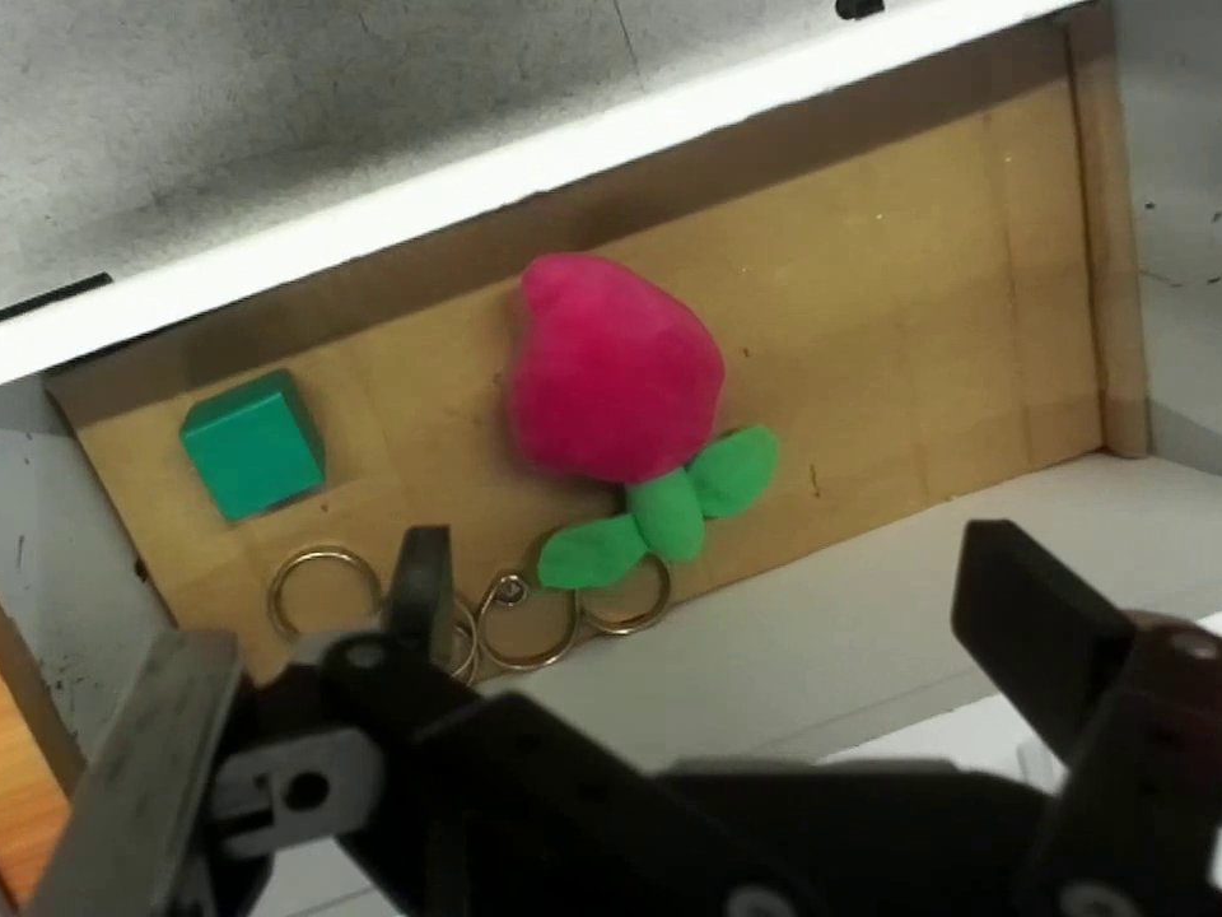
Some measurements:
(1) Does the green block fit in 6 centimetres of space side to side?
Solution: Yes
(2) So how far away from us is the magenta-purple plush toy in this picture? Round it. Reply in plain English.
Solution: I'd estimate 27 centimetres.
